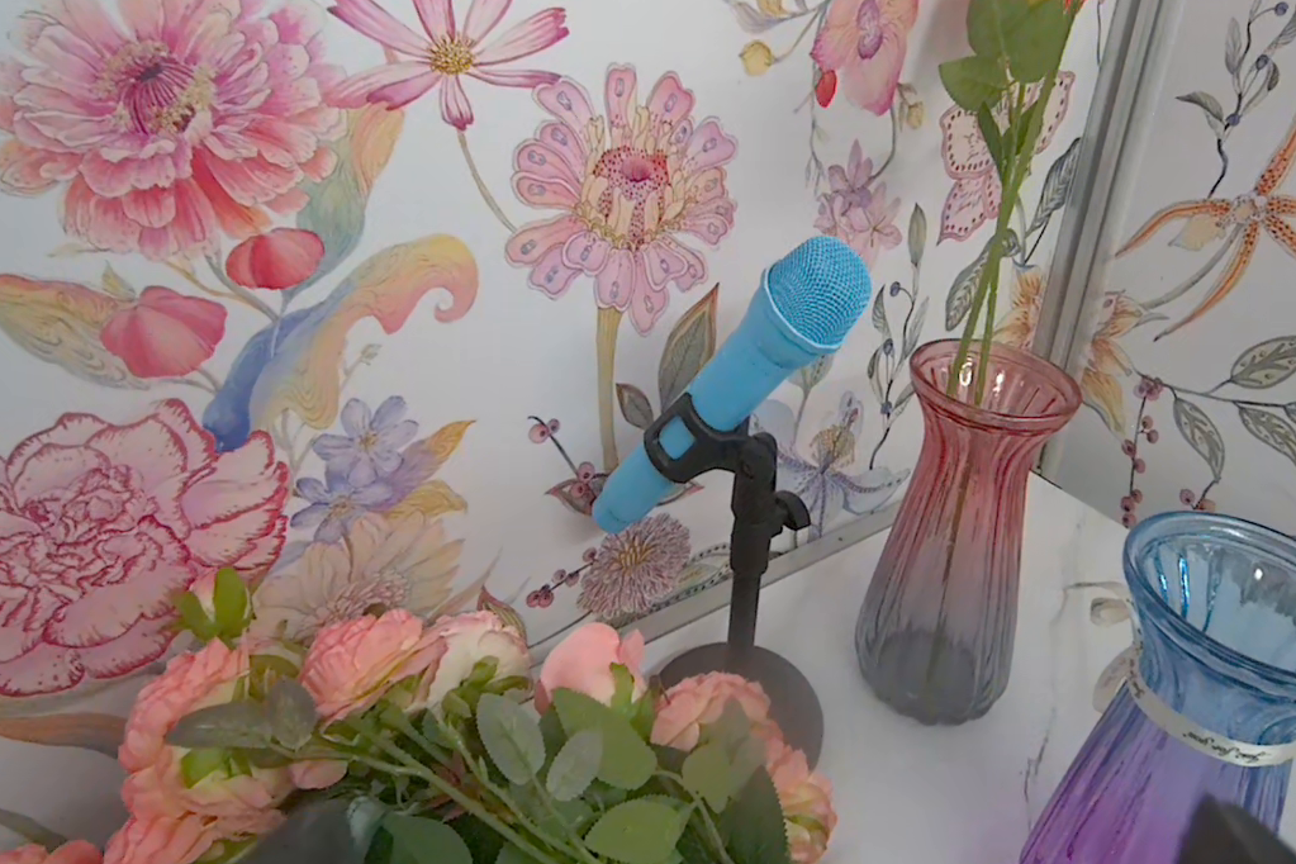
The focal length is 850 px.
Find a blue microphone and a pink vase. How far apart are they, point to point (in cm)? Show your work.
Blue microphone: at (813, 290), depth: about 38.3 cm
Pink vase: at (931, 634), depth: about 52.5 cm
Gap in the image plane: about 20.1 cm
Depth gap = 52.5 - 38.3 = 14.2 cm
Total distance = sqrt(gap in the image plane^2 + depth gap^2) = sqrt(20.1^2 + 14.2^2) = 24.6 cm
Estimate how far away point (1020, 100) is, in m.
0.55
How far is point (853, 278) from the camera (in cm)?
39.0
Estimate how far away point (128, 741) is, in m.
0.33
